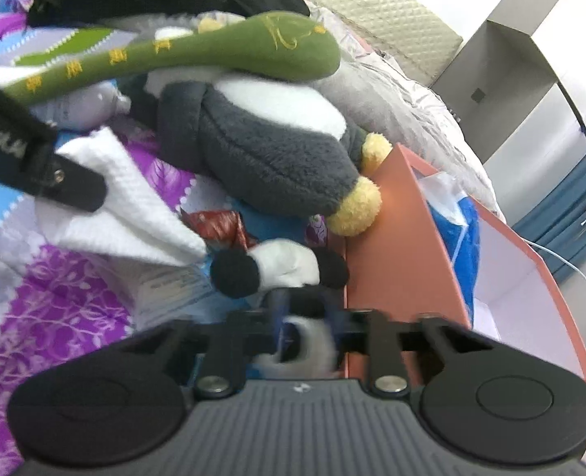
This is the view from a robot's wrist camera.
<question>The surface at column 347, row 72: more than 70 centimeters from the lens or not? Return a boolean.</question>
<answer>false</answer>
